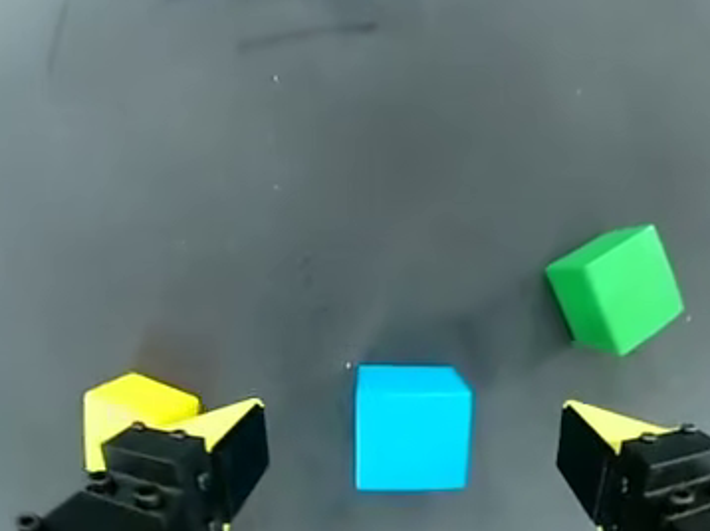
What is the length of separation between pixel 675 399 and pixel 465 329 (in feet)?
0.321

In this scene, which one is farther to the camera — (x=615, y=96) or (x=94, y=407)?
(x=615, y=96)

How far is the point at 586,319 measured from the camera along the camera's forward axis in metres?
0.112

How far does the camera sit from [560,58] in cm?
13.1

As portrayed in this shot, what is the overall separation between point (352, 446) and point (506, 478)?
0.186 feet

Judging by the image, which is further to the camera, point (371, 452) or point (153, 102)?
point (153, 102)

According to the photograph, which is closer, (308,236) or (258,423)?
(258,423)

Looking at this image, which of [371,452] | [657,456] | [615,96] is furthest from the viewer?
[615,96]

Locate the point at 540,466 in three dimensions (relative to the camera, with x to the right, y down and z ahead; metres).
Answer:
(0.065, 0.074, 0.128)

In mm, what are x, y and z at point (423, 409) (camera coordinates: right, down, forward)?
(17, 37, 102)

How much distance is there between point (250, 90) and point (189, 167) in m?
0.035

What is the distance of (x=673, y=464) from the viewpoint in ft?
0.177

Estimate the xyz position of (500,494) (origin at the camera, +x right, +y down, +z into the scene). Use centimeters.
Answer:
(5.0, 8.4, 12.8)

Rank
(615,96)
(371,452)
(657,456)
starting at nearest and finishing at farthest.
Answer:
(657,456) → (371,452) → (615,96)

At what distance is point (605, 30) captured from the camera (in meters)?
0.130

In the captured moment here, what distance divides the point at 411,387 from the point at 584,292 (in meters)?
0.056

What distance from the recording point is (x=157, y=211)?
137 mm

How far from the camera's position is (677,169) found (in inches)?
5.01

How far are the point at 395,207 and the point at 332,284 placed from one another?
1.26 inches

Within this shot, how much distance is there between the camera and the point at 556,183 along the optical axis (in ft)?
0.426

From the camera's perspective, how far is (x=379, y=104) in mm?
134

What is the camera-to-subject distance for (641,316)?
0.099m

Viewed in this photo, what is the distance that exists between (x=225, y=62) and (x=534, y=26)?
11.9cm
